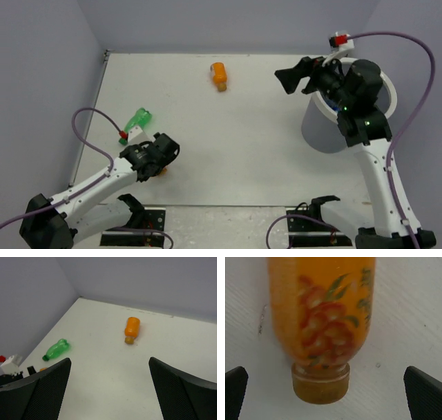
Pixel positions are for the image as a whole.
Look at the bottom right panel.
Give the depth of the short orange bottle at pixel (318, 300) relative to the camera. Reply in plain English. Approximately 140 mm.
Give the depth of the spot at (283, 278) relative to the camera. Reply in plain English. Approximately 140 mm.
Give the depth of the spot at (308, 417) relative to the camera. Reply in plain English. Approximately 217 mm.
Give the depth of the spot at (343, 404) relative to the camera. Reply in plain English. Approximately 219 mm.
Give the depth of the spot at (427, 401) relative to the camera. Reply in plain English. Approximately 115 mm.
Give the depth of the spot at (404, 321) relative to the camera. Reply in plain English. Approximately 212 mm.
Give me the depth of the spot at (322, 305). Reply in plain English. The depth is 140 mm.
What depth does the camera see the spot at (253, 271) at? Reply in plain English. Maybe 193 mm.
